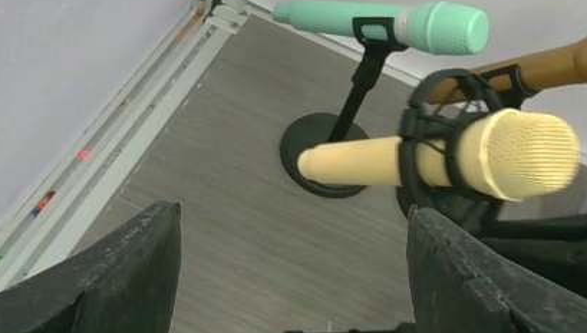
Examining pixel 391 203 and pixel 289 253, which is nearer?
pixel 289 253

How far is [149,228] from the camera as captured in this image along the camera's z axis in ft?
0.41

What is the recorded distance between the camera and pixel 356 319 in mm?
606

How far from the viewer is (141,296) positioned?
0.372 feet

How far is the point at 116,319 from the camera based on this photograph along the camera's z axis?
3.91 inches

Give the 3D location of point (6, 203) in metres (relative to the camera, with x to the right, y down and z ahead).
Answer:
(-0.278, 0.035, 0.603)

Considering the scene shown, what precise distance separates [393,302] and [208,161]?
0.800 ft

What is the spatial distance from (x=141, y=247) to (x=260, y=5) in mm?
784

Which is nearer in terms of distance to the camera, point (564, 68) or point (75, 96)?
point (564, 68)

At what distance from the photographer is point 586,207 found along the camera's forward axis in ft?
2.49

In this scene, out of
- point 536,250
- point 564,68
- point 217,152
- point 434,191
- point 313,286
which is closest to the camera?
point 536,250

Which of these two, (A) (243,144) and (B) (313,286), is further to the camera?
(A) (243,144)

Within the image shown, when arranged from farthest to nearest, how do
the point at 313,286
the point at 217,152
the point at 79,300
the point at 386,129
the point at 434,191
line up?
1. the point at 386,129
2. the point at 217,152
3. the point at 313,286
4. the point at 434,191
5. the point at 79,300

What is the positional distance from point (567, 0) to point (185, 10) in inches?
18.76

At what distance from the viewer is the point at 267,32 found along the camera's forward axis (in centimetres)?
81.8

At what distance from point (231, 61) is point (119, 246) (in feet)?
2.22

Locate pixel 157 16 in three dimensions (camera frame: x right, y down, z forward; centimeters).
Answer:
(-16.4, -18.1, 74.2)

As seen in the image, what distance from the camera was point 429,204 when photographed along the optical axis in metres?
0.37

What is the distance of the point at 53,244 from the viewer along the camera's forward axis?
588mm

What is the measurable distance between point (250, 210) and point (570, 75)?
1.092 feet

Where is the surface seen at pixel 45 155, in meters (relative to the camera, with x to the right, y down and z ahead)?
(-0.253, -0.011, 0.634)

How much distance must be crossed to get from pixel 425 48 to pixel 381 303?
25.9 centimetres

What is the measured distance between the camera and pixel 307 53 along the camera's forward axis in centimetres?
81.0
